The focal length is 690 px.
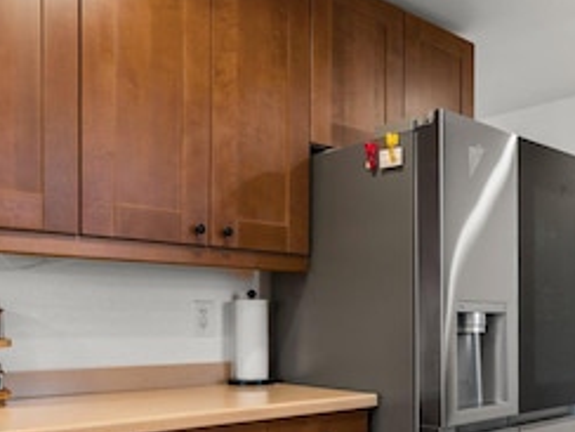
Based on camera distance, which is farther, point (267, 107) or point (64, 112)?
point (267, 107)

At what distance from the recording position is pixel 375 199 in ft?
7.41

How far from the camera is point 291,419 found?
6.56ft

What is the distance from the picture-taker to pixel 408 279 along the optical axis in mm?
2083

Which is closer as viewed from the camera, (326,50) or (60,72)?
(60,72)

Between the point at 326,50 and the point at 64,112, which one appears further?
the point at 326,50

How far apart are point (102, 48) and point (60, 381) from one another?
1.01 m

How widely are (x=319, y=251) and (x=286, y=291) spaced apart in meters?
0.25

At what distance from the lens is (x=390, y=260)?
2167 millimetres

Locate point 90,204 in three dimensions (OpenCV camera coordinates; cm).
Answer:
(-53, -2, 207)

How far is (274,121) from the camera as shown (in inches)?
96.7

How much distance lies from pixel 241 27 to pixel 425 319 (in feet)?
3.73

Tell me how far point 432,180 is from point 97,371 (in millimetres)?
1256

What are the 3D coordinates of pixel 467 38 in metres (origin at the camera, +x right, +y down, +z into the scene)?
(0.85, -0.81, 3.21)

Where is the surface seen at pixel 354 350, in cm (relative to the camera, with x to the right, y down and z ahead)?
(23, 45, 226)

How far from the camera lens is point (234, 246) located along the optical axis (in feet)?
7.60

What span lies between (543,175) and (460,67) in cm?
88

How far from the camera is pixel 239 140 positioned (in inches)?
93.1

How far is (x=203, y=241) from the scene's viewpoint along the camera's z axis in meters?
2.25

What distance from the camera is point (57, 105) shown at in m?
2.05

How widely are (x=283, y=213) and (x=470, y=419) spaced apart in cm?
95
